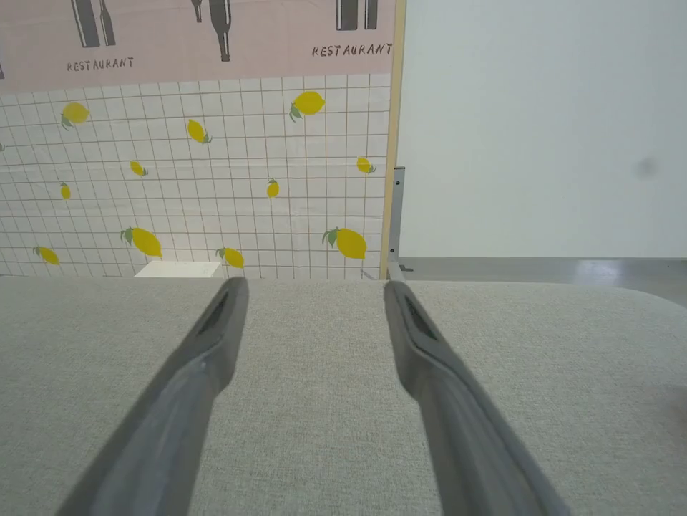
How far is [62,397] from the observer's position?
263mm

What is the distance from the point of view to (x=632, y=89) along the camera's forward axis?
951 mm

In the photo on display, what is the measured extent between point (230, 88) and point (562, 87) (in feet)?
2.739

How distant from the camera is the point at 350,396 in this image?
0.279 metres

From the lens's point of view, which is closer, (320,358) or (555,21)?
(320,358)

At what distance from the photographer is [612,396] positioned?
290 millimetres

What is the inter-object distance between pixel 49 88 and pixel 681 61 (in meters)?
1.572

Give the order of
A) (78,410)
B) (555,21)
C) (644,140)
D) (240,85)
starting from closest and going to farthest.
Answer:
1. (78,410)
2. (240,85)
3. (555,21)
4. (644,140)

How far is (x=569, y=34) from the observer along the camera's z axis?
35.34 inches

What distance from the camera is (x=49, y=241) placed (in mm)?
968

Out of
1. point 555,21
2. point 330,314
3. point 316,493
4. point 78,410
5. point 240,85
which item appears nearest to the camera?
point 316,493

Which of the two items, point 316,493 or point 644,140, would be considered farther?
point 644,140

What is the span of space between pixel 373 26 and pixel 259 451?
821 mm

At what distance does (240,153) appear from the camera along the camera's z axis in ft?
2.830

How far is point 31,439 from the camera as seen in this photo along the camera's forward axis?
0.228 m

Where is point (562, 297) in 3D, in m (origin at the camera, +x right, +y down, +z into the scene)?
(0.255, 0.046, 0.440)

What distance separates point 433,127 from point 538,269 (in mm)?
571

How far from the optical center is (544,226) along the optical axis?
1.118 metres

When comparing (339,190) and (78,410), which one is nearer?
(78,410)

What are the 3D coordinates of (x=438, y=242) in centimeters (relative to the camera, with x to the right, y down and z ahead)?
(29.4, -4.8, 114.3)

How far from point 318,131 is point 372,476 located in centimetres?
76.3

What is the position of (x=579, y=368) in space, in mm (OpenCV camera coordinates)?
(199, 94, 319)

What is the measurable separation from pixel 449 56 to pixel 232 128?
575mm
